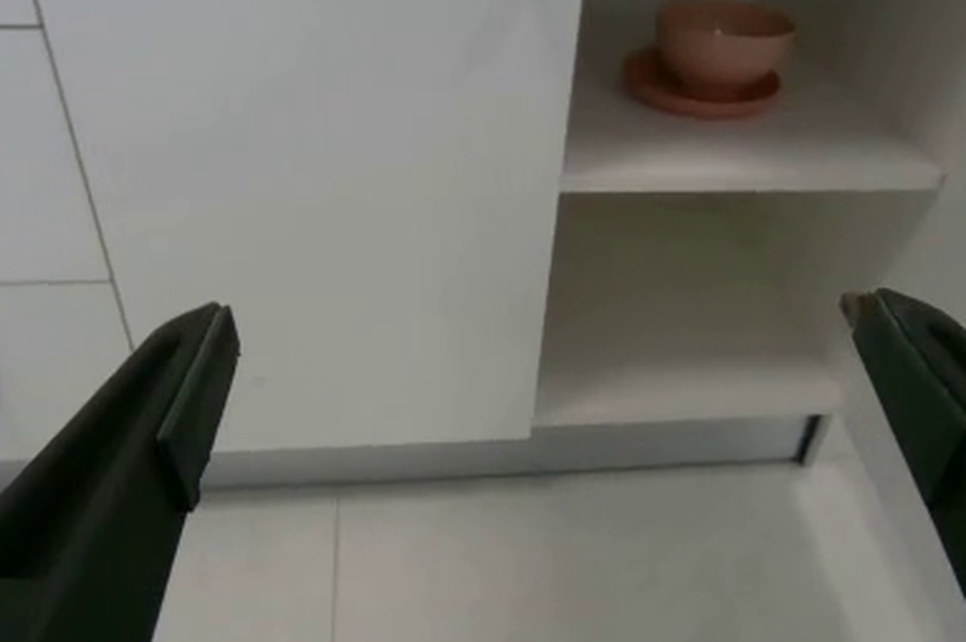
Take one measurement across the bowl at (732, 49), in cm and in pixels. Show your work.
Actual size ≈ 12.9 cm
Edges: (658, 49), (787, 49)
Size in pixels = 787 - 658 = 129 px
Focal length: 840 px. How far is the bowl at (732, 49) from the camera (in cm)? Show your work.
Depth = focal length × actual size / size in pixels = 840 × 12.9 / 129 = 84.0 cm
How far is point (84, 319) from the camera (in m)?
0.760
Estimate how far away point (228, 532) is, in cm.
92.1
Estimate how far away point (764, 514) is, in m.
0.989
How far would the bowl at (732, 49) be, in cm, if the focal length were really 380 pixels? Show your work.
Depth = focal length × actual size / size in pixels = 380 × 12.9 / 129 = 38.0 cm
